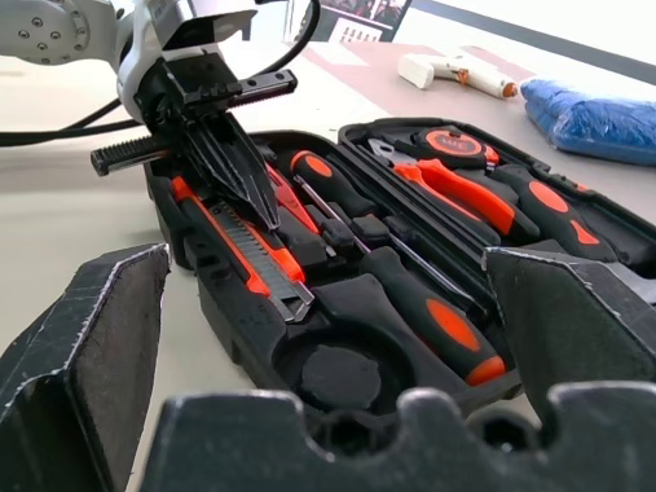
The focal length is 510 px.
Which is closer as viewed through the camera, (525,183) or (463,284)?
(463,284)

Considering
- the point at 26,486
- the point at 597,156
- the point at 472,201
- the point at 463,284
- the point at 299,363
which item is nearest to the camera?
the point at 26,486

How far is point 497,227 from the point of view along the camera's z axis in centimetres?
32.9

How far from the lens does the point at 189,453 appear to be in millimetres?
46

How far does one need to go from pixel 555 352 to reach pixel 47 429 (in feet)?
0.24

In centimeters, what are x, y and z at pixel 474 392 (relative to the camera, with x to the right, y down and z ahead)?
(5.5, 5.6, 19.8)

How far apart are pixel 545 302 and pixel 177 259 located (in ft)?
0.69

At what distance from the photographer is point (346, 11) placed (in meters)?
1.10

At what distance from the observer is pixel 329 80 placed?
0.61 metres

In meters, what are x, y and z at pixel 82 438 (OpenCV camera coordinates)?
(-0.030, 0.024, 0.061)

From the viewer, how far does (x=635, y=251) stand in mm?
326

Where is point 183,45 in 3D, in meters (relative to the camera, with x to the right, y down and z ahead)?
(-0.070, -0.097, 0.244)

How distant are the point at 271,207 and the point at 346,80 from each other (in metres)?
0.41

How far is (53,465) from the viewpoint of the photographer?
59 mm

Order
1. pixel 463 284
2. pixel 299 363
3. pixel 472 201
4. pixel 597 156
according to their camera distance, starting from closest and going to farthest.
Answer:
pixel 299 363 → pixel 463 284 → pixel 472 201 → pixel 597 156

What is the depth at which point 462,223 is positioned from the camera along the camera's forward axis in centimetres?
30.8

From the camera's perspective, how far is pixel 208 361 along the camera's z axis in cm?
22.2

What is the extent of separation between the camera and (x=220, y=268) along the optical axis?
235mm

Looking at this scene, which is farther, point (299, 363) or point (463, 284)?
point (463, 284)

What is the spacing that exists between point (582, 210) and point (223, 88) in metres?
0.26

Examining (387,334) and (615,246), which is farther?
(615,246)

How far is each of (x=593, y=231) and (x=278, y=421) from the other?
33.5 centimetres

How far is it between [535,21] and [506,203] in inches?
30.01
